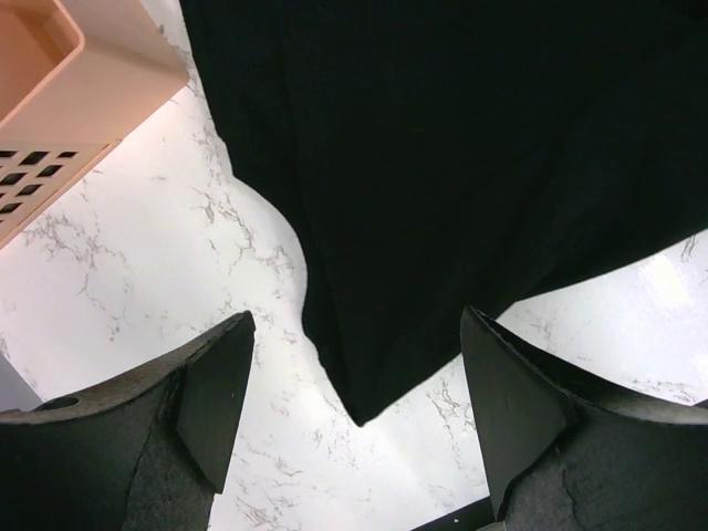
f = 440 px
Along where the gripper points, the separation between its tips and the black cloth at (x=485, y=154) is 11.9 cm.
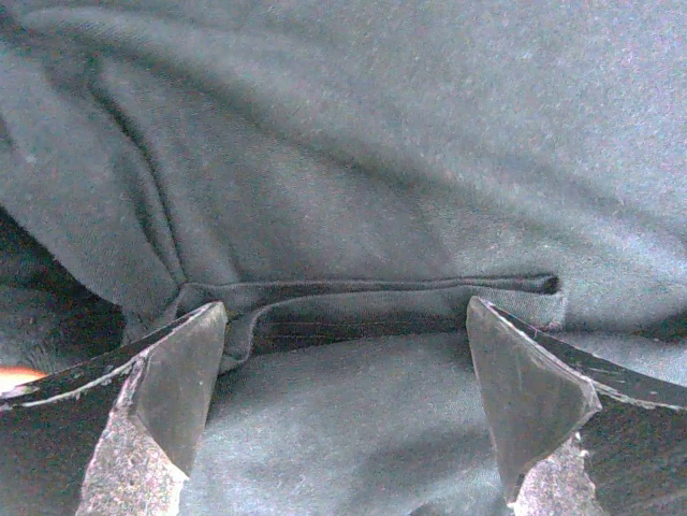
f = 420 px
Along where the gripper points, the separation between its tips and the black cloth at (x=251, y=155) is 2.2 cm.
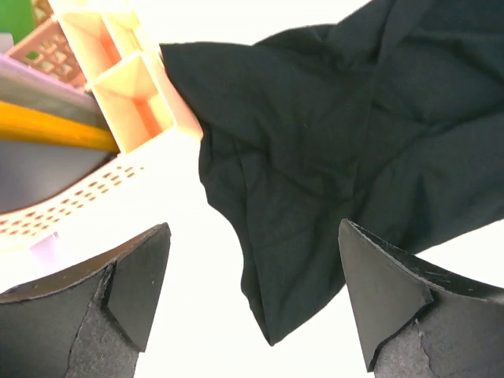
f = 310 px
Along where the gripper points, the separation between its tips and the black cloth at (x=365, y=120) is 17.3 cm.
